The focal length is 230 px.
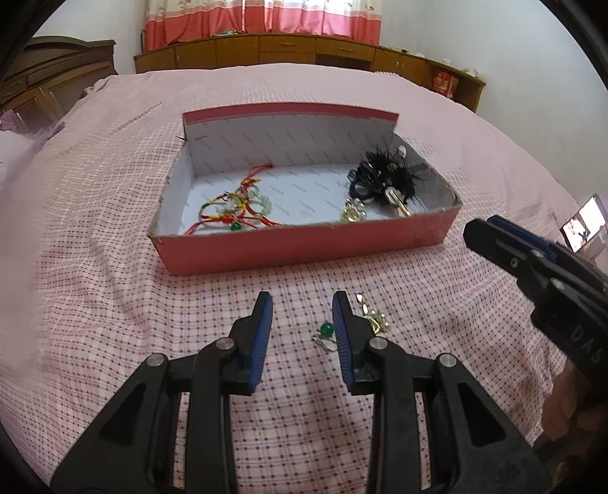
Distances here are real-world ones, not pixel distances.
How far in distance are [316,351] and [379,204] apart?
173 mm

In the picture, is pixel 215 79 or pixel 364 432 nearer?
pixel 364 432

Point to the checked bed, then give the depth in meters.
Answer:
(114, 303), 0.143 meters

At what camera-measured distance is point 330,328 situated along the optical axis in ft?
0.481

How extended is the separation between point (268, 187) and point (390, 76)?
1.348m

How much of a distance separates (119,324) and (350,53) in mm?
2519

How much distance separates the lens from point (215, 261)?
0.164 meters

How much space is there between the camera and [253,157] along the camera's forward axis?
28.0cm

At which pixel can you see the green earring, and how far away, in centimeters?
(325, 333), 14.6 centimeters

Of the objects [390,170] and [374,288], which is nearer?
[374,288]

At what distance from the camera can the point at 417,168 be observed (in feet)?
0.805

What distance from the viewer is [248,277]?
17.4cm

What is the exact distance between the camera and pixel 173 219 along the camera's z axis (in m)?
0.189

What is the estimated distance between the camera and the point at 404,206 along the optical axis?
8.88 inches

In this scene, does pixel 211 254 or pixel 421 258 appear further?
pixel 421 258

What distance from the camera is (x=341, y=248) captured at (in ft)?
0.589

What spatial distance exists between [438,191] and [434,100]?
945 millimetres

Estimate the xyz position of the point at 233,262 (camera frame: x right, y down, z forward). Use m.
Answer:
(-0.049, 0.014, 0.168)

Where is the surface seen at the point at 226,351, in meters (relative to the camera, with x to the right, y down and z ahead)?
(-0.025, 0.038, 0.072)
